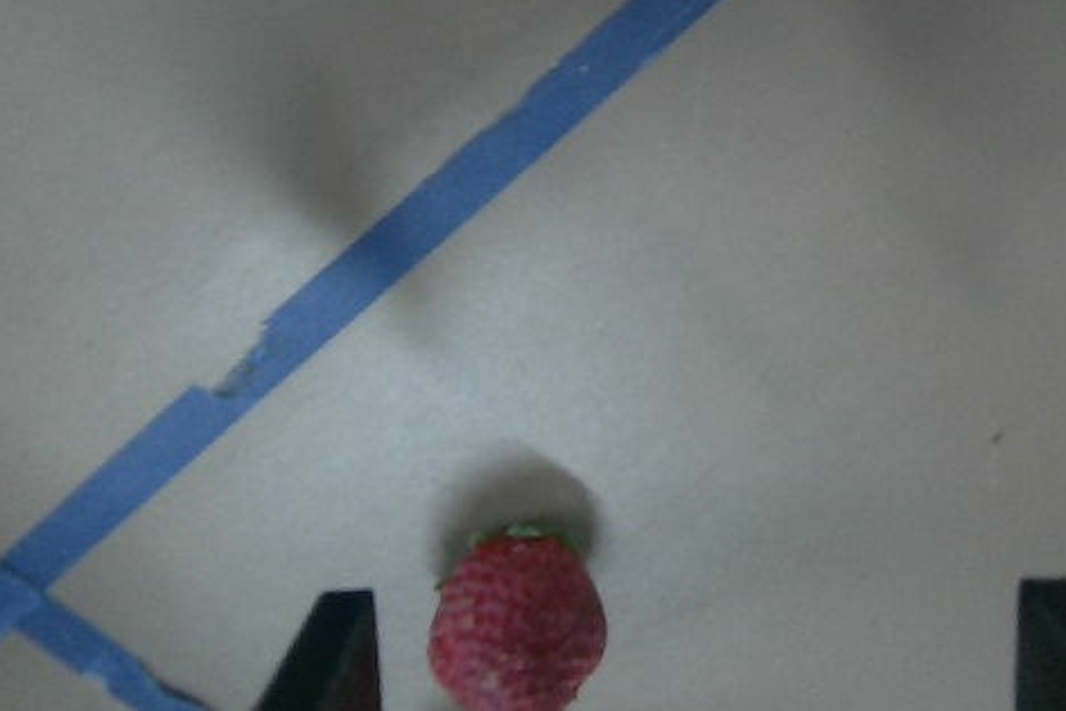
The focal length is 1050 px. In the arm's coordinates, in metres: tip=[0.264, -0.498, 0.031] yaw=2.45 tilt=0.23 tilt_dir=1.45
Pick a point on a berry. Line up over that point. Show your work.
Berry: at (520, 628)
Where the gripper would land: (651, 482)
Error right in the picture ≈ -0.026 m
Error up in the picture ≈ -0.011 m
Picture right, in the arm's axes = (cos(yaw), sin(yaw)) = (cos(2.45), sin(2.45)) = (-0.770, 0.638)
Picture up, in the arm's axes = (-sin(yaw), cos(yaw)) = (-0.638, -0.770)
Move = error right · picture right + error up · picture up = -0.026 · (-0.770, 0.638) + (-0.011) · (-0.638, -0.770) = (0.027, -0.008) m
New position = tip + move = (0.264, -0.498) + (0.027, -0.008) = (0.291, -0.506) m
Length of the move = √(0.027² + (-0.008)²) = 0.028 m
Lined up to begin with (within 0.02 m)? 0.028 ≥ 0.02, so no
